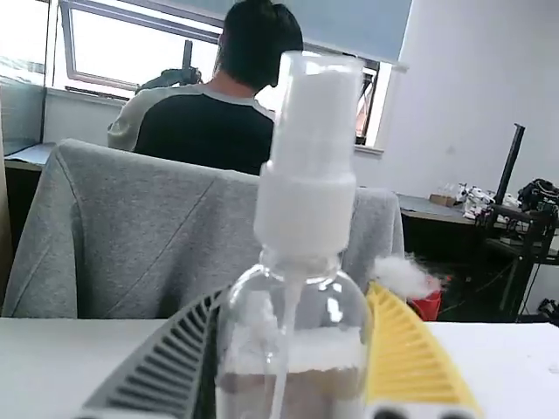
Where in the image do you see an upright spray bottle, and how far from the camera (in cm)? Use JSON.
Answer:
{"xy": [297, 350], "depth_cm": 9.2}

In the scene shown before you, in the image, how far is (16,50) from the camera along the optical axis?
5.039 feet

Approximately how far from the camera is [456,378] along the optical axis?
0.083 m

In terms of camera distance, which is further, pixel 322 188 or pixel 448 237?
pixel 448 237

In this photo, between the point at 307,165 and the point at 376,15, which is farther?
the point at 376,15

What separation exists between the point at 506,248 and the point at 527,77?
123.8cm

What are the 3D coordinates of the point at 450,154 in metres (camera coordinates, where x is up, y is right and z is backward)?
(0.328, 1.004, -2.341)

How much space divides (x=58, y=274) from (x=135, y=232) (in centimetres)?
10.1

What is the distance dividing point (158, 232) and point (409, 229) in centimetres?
161.8

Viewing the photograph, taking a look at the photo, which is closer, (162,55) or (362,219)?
(362,219)

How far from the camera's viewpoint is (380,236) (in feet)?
1.847

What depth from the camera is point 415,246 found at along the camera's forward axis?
1917 millimetres

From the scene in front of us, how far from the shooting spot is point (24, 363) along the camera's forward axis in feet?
1.249

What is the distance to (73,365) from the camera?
0.391 m

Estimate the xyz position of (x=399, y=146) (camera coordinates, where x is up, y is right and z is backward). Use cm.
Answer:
(37.2, 69.1, -229.2)

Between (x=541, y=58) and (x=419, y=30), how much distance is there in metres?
0.779

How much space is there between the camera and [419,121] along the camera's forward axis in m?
2.276

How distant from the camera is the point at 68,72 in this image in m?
1.925
